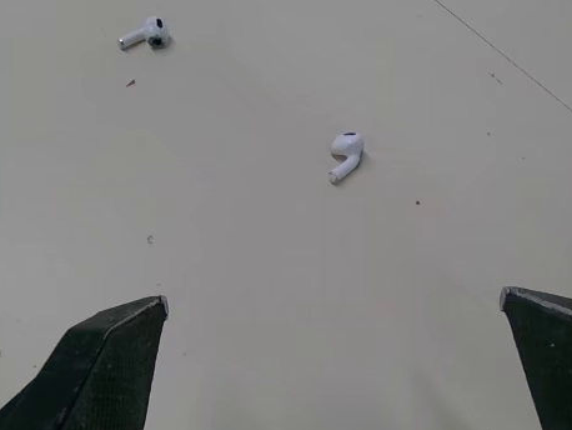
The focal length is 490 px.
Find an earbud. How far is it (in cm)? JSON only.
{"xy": [347, 145], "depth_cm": 24.9}
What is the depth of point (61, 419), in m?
0.060
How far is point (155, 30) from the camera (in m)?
0.289
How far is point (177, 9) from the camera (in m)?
0.314
